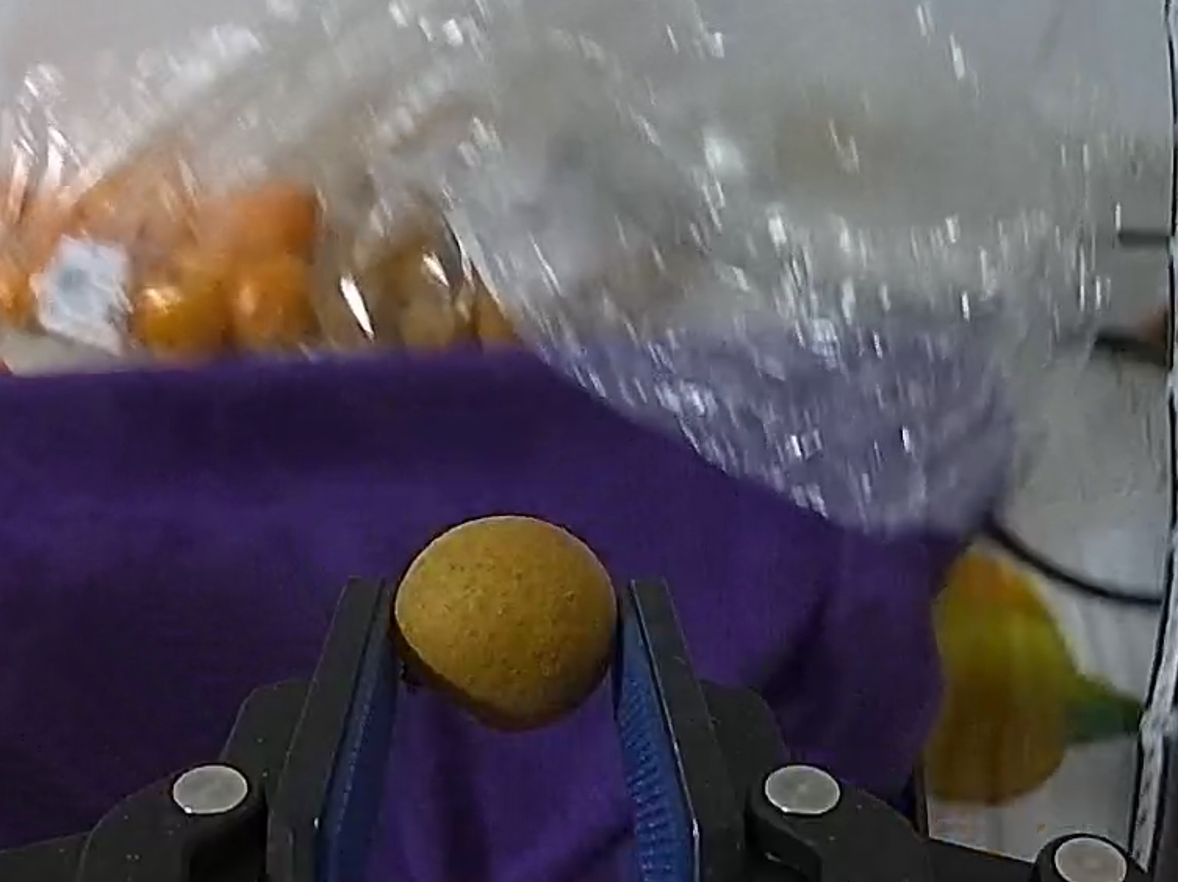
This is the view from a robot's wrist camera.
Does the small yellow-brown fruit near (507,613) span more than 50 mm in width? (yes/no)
No.
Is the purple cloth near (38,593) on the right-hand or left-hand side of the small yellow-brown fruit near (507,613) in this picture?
left
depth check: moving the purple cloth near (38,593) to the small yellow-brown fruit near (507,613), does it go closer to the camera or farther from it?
closer
